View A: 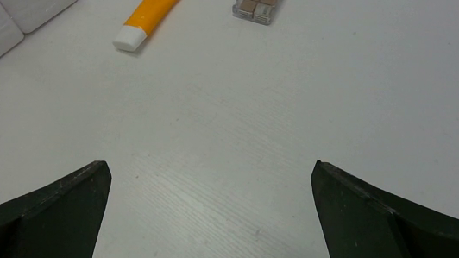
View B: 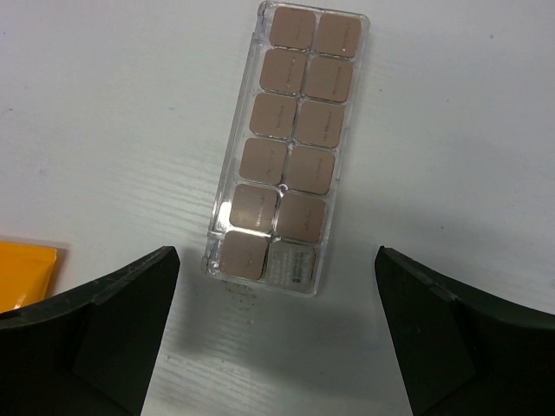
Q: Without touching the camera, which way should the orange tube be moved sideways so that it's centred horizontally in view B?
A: Right.
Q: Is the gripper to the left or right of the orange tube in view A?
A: Right.
